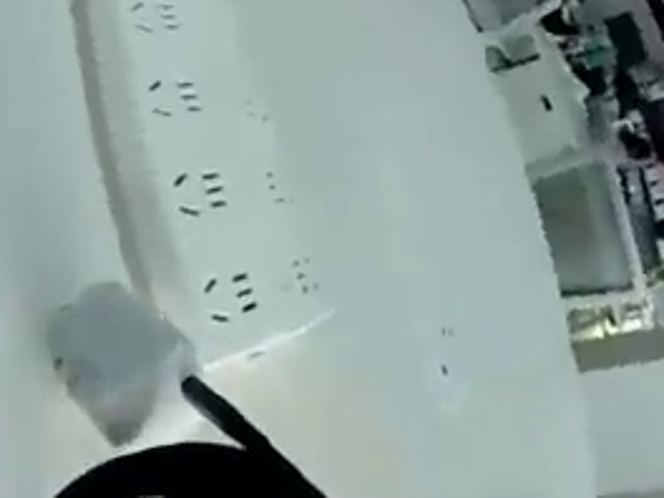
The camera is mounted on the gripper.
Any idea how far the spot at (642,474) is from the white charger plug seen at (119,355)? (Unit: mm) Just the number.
2692
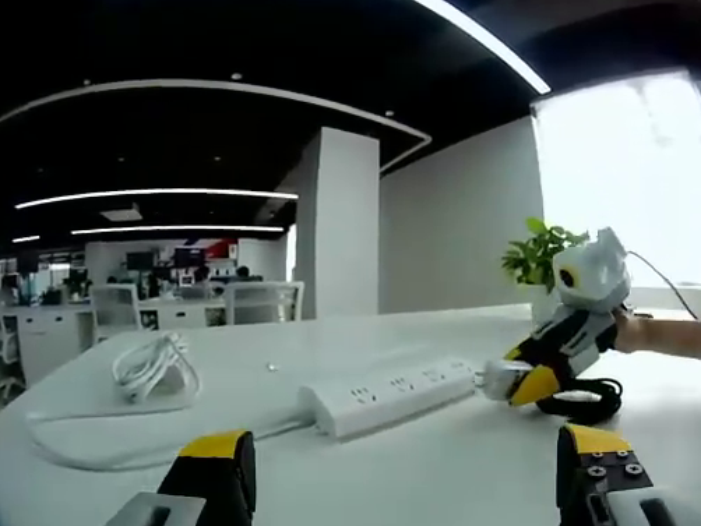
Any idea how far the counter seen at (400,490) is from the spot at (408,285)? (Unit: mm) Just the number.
3400
